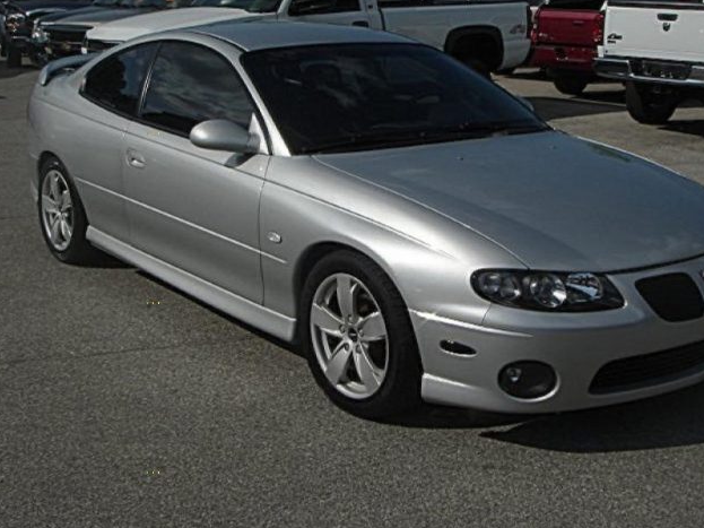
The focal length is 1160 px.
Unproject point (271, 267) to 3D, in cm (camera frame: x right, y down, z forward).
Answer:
(-35, 1, 507)

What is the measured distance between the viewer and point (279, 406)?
4895mm

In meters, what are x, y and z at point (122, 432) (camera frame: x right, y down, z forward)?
(-0.91, 0.67, 4.64)

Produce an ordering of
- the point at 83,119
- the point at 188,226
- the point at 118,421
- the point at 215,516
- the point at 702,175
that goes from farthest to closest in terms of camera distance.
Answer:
the point at 702,175
the point at 83,119
the point at 188,226
the point at 118,421
the point at 215,516

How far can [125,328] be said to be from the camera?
19.5 ft

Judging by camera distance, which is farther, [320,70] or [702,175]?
[702,175]

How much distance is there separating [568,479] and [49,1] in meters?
20.2

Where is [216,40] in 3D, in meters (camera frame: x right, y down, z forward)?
(-0.70, -1.15, 5.98)

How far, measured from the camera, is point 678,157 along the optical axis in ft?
36.9

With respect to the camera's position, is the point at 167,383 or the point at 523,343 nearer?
the point at 523,343

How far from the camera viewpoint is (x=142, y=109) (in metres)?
6.22

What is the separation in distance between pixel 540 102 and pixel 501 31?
62.5 inches

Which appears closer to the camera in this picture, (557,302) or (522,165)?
(557,302)

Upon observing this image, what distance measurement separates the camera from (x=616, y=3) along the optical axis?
12.4m

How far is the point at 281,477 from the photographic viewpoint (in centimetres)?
422

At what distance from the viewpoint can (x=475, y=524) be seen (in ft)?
12.7

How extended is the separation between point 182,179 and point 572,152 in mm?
1886

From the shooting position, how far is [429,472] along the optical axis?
4.25m

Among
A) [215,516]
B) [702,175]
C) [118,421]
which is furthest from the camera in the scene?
[702,175]

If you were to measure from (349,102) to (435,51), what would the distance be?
958 mm

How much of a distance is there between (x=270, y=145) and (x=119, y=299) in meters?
1.66

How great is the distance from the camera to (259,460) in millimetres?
4367

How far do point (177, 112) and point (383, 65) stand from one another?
3.53ft
